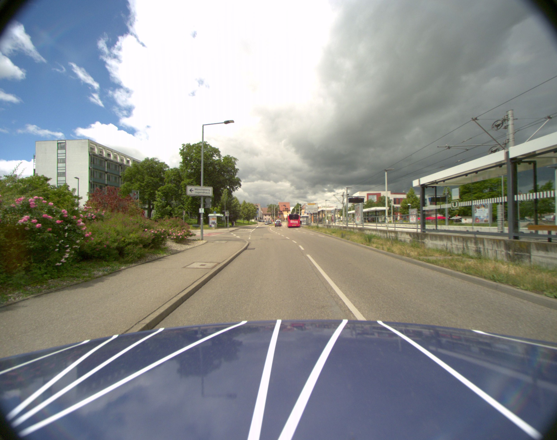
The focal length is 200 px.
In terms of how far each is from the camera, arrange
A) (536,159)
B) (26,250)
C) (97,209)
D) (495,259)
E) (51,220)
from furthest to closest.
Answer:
(97,209) > (495,259) > (536,159) > (51,220) > (26,250)

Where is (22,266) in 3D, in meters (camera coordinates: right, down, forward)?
(-5.44, 0.94, 4.14)

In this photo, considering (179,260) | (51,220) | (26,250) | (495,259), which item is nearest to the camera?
(26,250)

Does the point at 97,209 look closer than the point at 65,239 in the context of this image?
No

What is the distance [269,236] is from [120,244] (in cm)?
1401

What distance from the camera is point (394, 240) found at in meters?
11.3

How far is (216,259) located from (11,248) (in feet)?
17.1

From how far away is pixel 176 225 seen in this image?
39.4ft

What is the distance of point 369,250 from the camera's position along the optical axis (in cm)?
963

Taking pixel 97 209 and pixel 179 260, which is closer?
pixel 179 260

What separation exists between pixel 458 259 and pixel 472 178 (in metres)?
2.89

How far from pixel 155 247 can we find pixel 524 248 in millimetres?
12442

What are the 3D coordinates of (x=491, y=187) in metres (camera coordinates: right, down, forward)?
(53.19, -8.71, 49.16)

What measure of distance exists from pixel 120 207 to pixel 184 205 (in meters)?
33.5

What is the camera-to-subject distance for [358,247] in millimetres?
10857

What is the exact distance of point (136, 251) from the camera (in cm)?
647

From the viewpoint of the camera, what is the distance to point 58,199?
6408mm

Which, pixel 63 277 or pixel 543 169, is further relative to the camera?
pixel 543 169

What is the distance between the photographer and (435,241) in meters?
8.40

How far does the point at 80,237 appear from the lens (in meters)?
5.19

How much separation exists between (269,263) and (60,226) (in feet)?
19.5

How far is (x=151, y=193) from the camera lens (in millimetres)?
42764

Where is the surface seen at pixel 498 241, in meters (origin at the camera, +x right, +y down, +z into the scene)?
(7.74, 0.69, 6.91)
